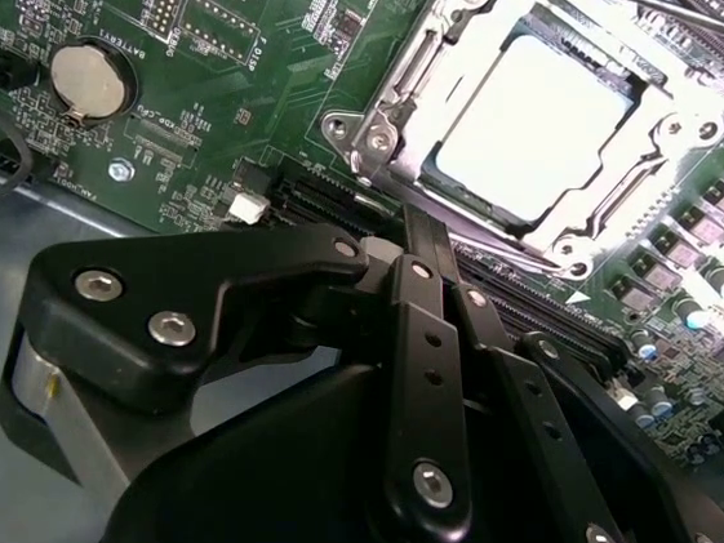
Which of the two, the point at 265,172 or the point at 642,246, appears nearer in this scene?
the point at 265,172

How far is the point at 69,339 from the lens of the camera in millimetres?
71

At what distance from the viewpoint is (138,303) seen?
0.251ft

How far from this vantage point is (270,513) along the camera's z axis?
6.2 cm

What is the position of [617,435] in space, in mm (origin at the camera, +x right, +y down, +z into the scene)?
(50, 32, 98)

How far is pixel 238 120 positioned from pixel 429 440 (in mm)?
117

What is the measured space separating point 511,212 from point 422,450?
0.105 meters

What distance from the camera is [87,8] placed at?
0.457 feet

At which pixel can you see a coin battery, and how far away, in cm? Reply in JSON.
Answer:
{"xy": [93, 80], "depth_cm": 14.3}

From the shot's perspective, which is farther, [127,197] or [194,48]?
[127,197]

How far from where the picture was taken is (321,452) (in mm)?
72

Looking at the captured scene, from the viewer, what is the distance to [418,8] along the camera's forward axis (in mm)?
135

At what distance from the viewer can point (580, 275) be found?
174mm

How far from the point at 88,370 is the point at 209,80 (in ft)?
0.336

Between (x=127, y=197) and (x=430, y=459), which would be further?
(x=127, y=197)

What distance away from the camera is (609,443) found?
0.097 metres

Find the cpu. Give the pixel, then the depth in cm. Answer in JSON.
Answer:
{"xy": [534, 127], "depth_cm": 14.2}

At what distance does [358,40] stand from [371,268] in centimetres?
6.5

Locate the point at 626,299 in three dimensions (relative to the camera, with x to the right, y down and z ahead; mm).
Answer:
(91, 10, 172)
